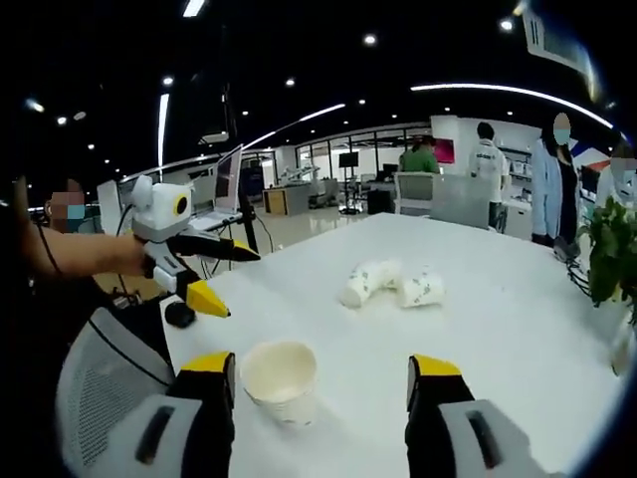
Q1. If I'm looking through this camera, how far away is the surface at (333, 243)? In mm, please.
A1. 779

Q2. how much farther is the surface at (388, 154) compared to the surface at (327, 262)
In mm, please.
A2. 4272

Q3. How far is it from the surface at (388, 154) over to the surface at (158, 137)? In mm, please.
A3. 5472

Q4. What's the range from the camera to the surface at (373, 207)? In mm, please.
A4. 4324

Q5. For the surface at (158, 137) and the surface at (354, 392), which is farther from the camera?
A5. surface at (158, 137)

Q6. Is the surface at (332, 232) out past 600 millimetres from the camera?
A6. yes

